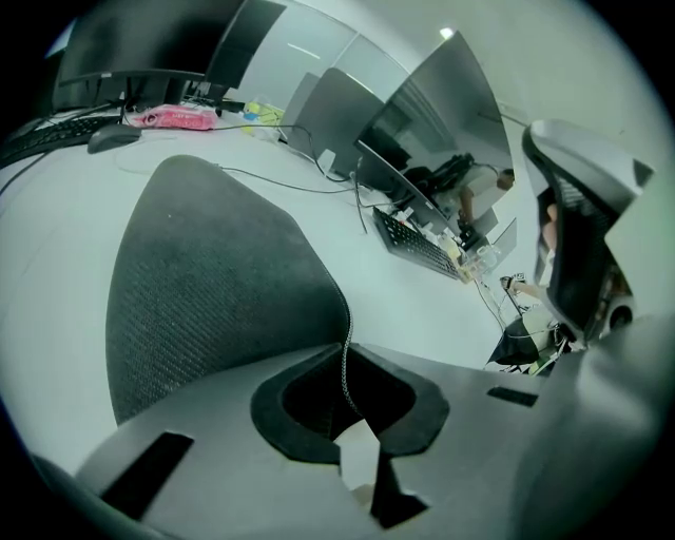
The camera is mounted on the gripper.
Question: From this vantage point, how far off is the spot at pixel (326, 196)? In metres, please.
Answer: It's 0.290 m away.

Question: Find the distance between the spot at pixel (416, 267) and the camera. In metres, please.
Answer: It's about 0.324 m away.

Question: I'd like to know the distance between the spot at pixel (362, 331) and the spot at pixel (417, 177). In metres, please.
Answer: 0.405 m

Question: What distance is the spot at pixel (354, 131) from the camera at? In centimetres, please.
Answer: It's 34.7 cm away.

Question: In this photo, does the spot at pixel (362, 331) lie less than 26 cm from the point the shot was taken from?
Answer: Yes

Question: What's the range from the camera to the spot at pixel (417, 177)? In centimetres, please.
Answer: Depth: 35.8 cm.

